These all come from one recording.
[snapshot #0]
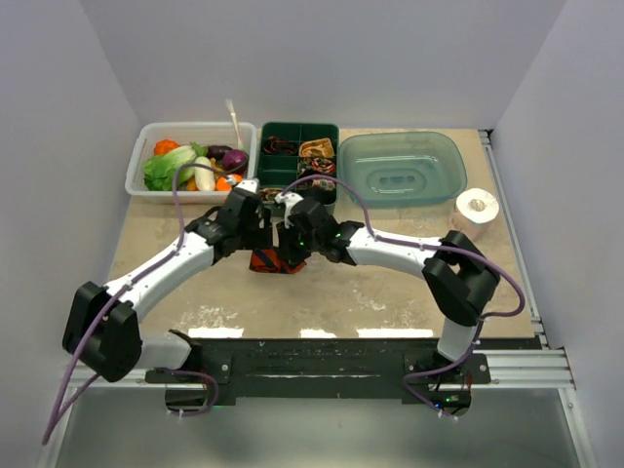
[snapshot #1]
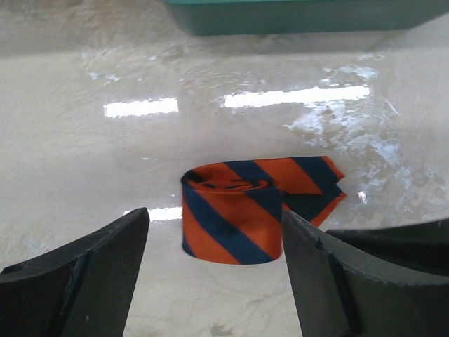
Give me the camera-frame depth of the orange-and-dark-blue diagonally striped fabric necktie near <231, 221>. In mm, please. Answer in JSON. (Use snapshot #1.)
{"answer_mm": 195}
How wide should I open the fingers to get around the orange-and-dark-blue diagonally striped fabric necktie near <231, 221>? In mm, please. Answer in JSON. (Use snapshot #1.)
{"answer_mm": 87}
